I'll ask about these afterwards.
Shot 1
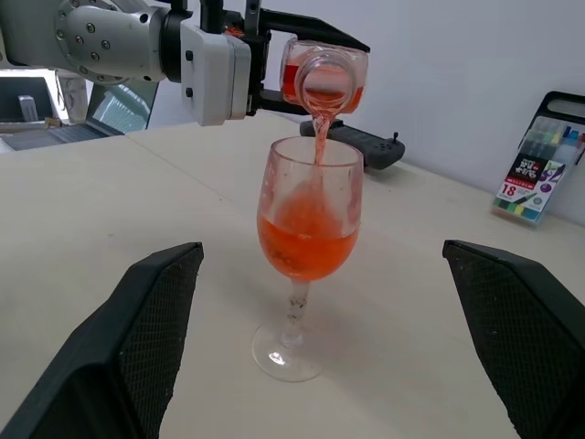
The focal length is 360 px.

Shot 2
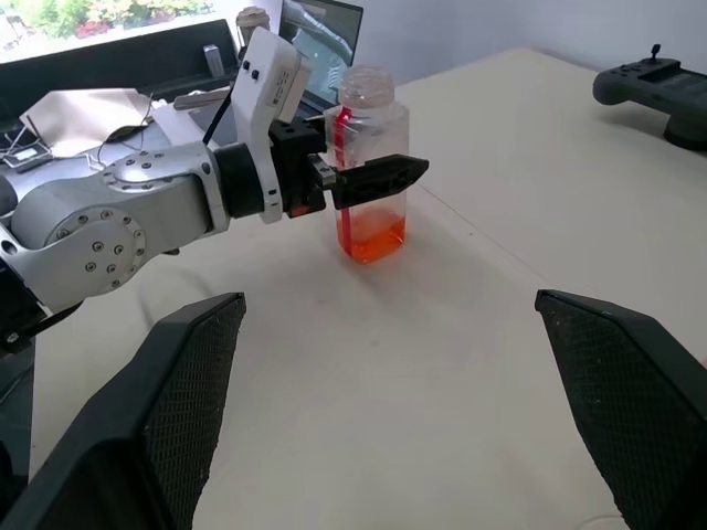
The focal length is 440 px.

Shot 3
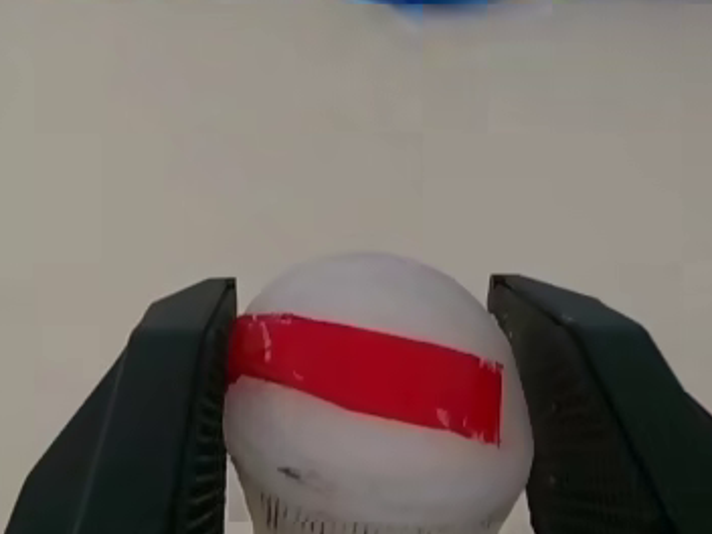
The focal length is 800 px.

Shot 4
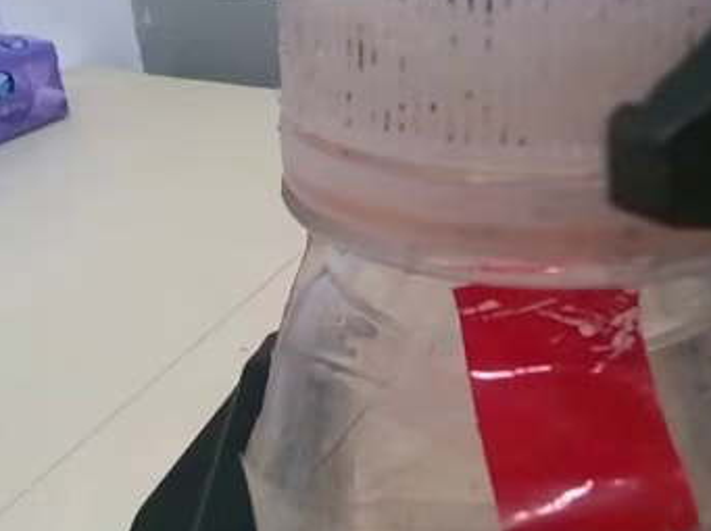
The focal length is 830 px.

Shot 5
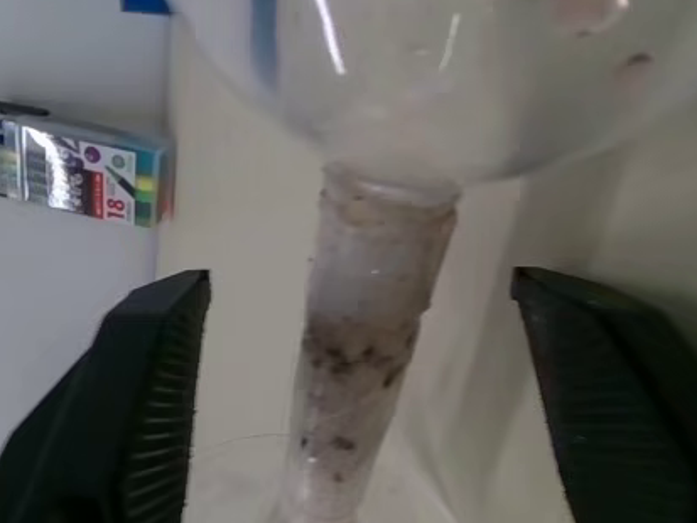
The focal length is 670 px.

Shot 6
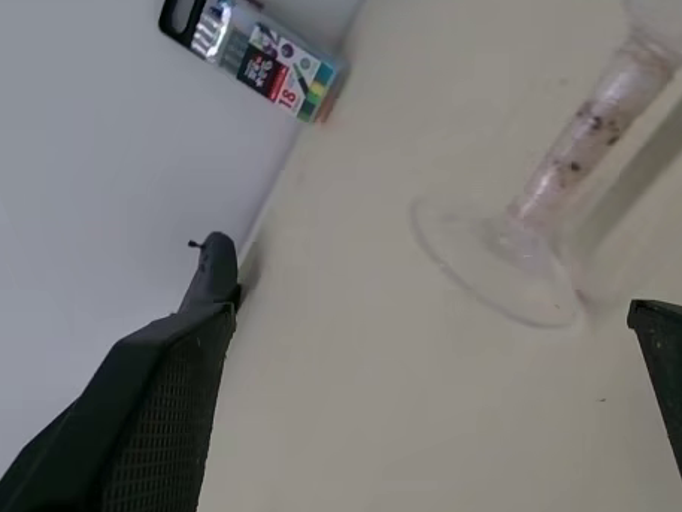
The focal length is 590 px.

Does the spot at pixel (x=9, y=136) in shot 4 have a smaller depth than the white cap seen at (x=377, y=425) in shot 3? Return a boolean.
False
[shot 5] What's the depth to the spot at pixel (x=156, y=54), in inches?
20.6
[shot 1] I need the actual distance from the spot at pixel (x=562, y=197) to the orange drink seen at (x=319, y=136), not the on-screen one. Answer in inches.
20.4
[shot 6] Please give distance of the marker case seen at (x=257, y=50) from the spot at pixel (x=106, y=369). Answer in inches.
21.5
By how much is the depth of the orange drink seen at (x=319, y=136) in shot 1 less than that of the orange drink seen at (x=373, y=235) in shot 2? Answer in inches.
5.0
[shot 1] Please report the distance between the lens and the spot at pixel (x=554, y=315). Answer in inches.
2.5
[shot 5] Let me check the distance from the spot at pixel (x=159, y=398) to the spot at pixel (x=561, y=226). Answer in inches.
2.4
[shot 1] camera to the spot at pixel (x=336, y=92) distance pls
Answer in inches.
8.9
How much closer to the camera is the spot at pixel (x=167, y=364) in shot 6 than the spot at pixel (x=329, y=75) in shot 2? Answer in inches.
33.7
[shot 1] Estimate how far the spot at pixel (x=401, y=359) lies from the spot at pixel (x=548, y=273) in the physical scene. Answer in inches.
9.7
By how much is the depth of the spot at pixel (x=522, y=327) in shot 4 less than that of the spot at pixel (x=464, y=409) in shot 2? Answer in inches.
8.3
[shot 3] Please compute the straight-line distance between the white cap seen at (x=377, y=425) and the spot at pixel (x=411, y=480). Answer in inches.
0.2
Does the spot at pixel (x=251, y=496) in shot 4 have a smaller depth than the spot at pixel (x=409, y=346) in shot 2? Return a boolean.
True
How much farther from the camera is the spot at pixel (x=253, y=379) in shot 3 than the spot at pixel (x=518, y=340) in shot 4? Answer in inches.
0.8
